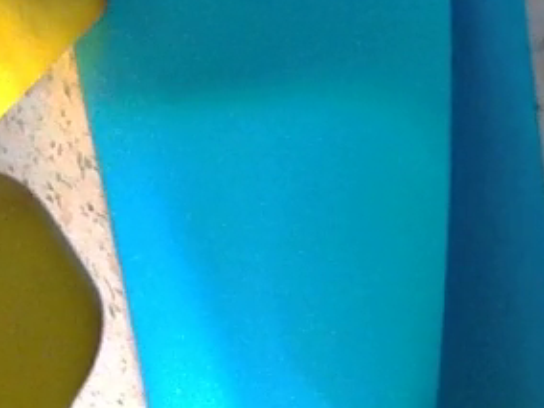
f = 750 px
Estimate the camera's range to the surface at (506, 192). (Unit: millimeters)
79 mm.
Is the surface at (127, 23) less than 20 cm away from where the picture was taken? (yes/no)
Yes.
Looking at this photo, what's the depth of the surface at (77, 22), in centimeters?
13.7 cm.
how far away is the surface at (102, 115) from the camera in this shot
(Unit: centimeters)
14.8 cm.
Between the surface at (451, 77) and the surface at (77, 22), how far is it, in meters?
0.078 m.
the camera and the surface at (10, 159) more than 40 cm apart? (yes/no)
No.
